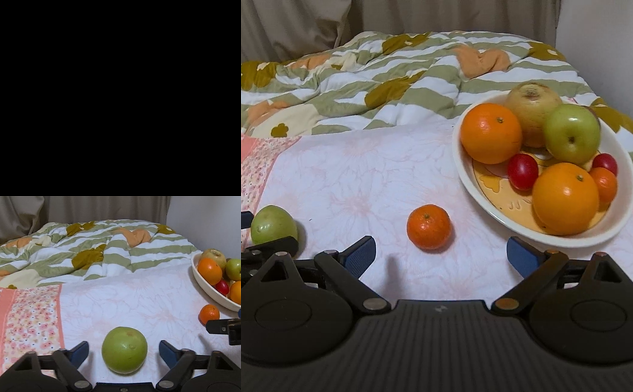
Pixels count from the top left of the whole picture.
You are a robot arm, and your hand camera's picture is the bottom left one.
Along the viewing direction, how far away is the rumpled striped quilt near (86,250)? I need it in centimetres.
approx. 72 centimeters
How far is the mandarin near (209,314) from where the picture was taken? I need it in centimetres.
approx. 19 centimeters
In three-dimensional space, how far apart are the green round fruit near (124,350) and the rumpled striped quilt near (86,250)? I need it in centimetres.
approx. 68 centimeters
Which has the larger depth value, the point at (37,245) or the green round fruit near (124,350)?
the point at (37,245)
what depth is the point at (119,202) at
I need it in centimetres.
approx. 115 centimeters
